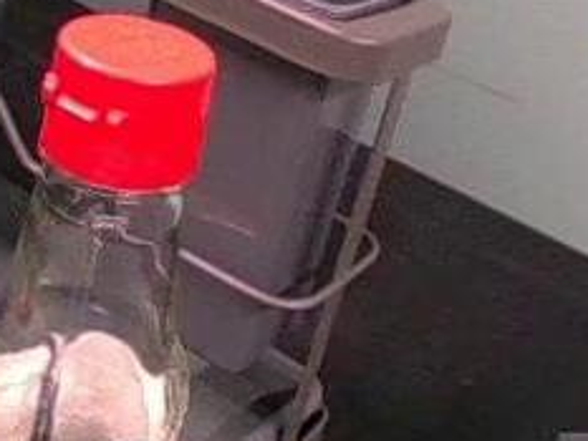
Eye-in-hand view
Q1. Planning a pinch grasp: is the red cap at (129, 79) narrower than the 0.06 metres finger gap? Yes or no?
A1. Yes

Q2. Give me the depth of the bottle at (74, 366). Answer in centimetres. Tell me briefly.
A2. From the viewpoint of this photo, the bottle at (74, 366) is 18.4 centimetres away.

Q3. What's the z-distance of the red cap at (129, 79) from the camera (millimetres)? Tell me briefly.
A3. The red cap at (129, 79) is at a depth of 164 millimetres.

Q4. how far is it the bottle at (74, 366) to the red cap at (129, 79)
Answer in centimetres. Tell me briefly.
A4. As the crow flies, the bottle at (74, 366) to the red cap at (129, 79) is 5.8 centimetres.

